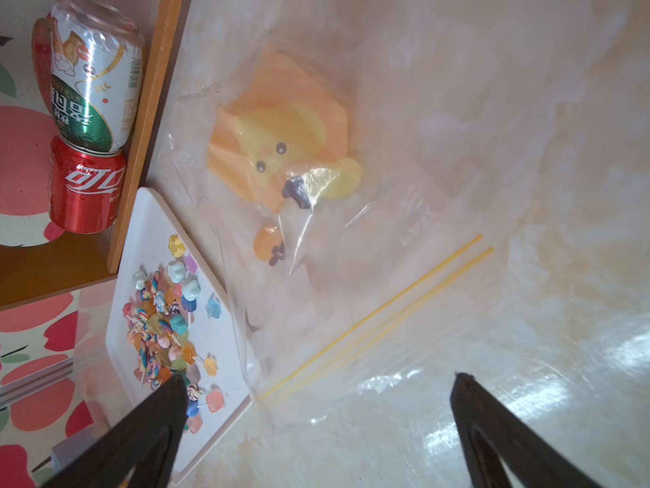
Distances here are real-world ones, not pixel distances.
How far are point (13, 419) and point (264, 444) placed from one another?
86.6 centimetres

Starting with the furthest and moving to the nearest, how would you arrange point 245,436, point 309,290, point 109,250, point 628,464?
point 109,250, point 245,436, point 309,290, point 628,464

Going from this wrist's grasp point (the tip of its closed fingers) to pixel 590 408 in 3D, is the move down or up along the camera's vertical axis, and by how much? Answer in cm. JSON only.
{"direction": "down", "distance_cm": 2.7}

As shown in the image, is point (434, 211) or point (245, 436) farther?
point (245, 436)

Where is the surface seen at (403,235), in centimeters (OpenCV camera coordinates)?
(4.8, -0.5, 17.1)

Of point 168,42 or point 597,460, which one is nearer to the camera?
point 597,460

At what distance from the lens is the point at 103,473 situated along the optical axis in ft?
0.20

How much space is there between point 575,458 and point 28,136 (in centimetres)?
66.0

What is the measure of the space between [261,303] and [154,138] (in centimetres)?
22.2

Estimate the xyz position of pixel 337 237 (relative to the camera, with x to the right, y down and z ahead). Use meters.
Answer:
(0.009, -0.005, 0.197)

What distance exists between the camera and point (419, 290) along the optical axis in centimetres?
17.3

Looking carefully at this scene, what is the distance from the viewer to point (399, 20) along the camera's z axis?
0.15 metres

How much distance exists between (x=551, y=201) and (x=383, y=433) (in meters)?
0.18

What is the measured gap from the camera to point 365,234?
0.18 meters

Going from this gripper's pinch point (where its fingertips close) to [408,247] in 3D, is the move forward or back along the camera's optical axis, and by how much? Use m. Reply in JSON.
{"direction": "forward", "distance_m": 0.074}

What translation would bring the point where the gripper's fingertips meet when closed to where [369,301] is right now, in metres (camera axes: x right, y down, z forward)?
(0.034, -0.010, 0.096)

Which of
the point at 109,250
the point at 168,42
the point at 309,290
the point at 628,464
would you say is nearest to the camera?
the point at 628,464

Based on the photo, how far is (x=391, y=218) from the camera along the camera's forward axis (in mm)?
173

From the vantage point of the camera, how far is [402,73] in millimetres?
152

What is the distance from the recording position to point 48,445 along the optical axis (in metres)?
0.70

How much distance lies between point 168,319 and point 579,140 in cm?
42.2

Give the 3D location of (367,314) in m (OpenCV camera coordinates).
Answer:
(0.030, 0.046, 0.196)

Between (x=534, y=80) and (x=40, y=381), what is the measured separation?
1160 mm

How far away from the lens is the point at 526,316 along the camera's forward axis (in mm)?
145

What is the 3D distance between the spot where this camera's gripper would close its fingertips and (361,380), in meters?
0.13

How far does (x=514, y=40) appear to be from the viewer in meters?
0.12

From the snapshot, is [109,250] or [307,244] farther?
[109,250]
